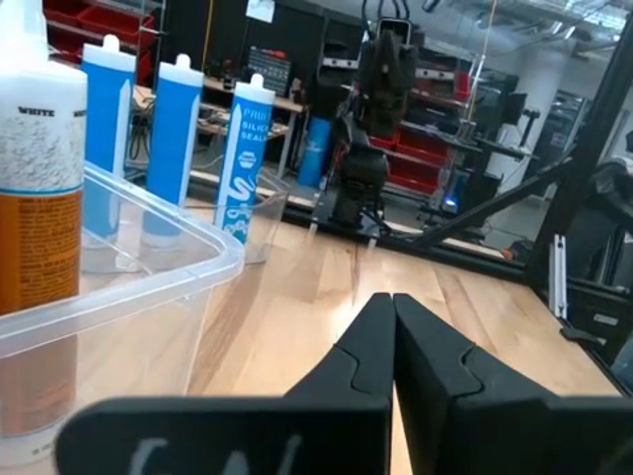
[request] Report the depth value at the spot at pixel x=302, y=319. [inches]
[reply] 17.9 inches.
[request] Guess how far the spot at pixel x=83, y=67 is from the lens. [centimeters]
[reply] 44.5 centimeters.
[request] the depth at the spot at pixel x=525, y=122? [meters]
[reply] 4.403 meters.
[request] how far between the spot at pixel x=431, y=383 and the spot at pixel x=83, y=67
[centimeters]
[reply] 49.1 centimeters.
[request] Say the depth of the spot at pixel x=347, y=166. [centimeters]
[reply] 71.6 centimeters.
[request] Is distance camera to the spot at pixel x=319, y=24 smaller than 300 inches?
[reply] Yes.
